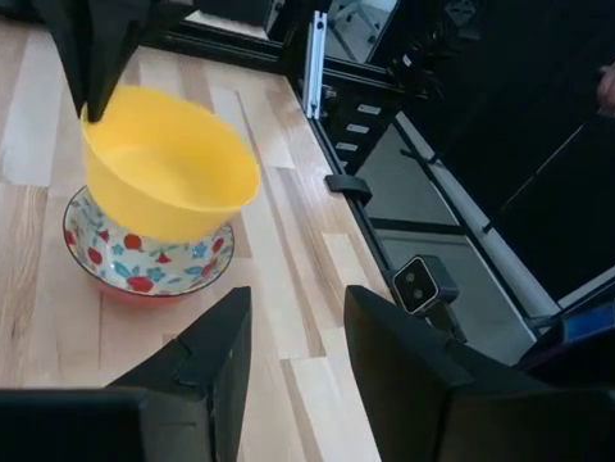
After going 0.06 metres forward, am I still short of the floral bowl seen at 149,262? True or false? True
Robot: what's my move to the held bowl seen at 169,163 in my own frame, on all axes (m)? Left: 0.079 metres; up: 0.002 metres; forward: 0.201 metres
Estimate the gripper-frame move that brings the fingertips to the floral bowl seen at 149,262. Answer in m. Left: 0.082 metres; down: 0.048 metres; forward: 0.139 metres
